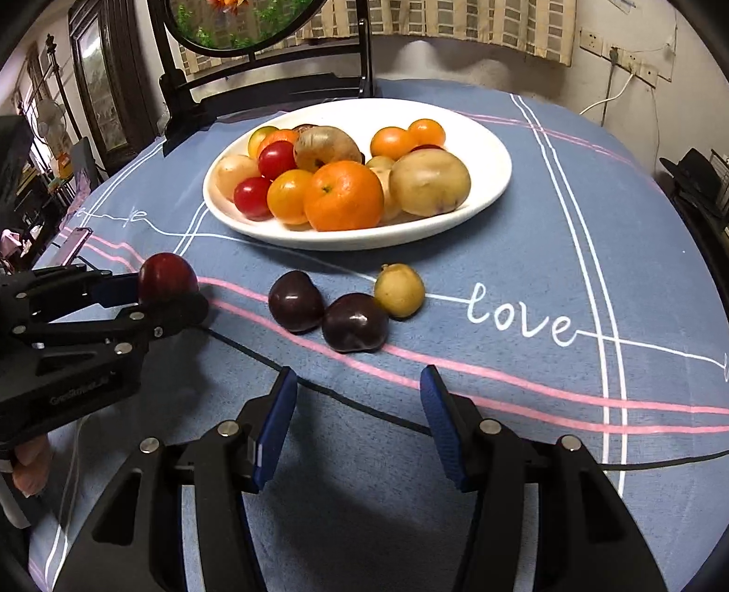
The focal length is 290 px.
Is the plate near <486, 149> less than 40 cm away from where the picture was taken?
Yes
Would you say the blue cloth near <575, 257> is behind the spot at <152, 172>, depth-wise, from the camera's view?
No
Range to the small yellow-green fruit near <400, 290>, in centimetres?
13.6 cm
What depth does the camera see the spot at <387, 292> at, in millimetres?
137 mm
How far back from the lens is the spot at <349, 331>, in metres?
0.128 m
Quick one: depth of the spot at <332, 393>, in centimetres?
12.6 cm
